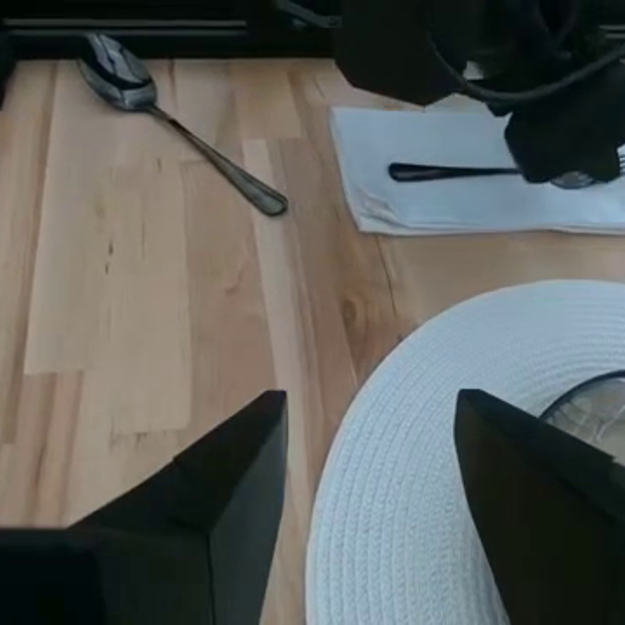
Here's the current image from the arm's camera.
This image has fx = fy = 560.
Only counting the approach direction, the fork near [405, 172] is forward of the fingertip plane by 12in.
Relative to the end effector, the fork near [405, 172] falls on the right.
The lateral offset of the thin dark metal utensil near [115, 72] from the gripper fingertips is 6in to the left.
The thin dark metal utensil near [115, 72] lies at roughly 16in from the camera.
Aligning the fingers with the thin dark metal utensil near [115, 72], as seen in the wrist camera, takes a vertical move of 3in up.
